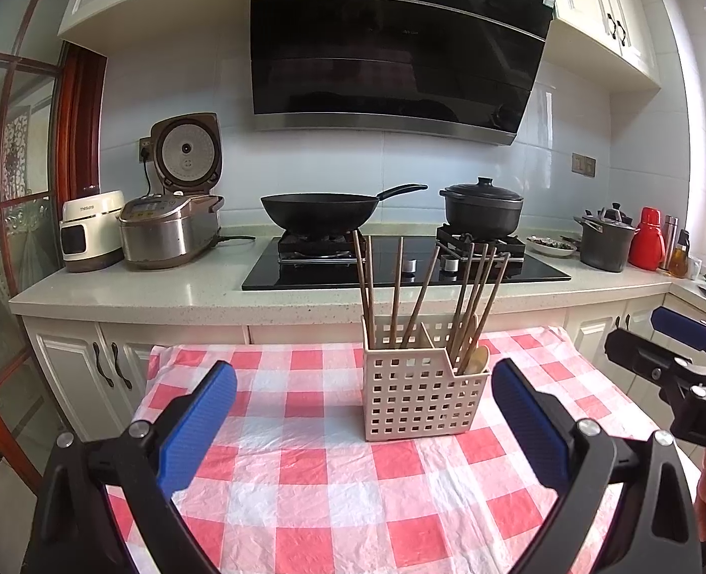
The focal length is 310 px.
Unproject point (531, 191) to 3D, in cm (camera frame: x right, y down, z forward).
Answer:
(75.2, -39.9, 111.4)

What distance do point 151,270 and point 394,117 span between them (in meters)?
0.843

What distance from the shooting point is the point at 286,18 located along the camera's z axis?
1.936ft

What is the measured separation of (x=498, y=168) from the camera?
1067 mm

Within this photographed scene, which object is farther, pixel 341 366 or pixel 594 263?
pixel 594 263

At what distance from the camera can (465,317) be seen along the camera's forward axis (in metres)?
0.375

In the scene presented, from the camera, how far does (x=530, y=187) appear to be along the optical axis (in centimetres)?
110.6

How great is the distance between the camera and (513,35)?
0.616m

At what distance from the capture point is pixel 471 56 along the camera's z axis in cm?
69.5

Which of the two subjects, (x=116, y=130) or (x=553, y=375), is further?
(x=116, y=130)

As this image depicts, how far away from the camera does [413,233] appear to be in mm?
1078

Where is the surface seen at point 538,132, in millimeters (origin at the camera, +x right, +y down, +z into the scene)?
(775, -645, 1021)

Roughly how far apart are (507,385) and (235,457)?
0.352 meters

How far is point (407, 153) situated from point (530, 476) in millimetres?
1020

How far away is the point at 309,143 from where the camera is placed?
97.5 centimetres

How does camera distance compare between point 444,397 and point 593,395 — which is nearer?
point 444,397

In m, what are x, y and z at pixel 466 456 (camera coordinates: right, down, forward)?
(0.139, 0.213, 0.328)

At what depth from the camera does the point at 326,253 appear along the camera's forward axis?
2.455 ft

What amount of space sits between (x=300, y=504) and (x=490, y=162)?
1215 millimetres

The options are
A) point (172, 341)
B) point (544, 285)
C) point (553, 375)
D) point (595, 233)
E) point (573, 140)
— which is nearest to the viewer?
point (553, 375)

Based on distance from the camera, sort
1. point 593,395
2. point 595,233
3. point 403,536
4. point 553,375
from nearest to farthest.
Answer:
point 403,536 < point 593,395 < point 553,375 < point 595,233

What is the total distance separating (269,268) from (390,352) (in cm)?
46.9

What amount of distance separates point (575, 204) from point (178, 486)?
160.4 centimetres
